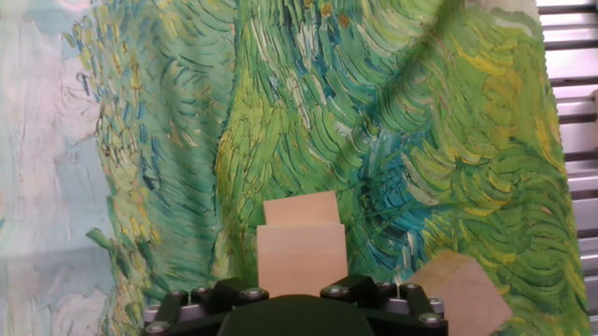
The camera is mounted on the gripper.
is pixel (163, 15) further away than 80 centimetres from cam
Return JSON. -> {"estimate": false}
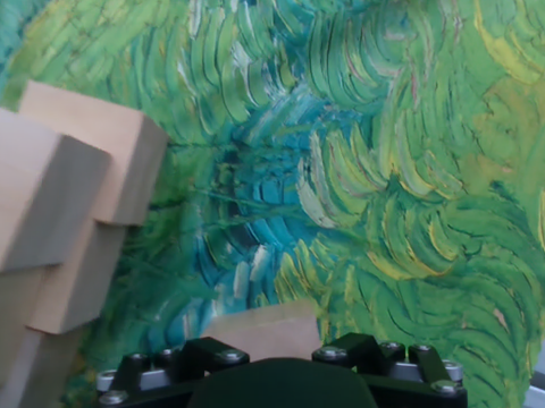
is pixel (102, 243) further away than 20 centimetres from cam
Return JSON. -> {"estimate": true}
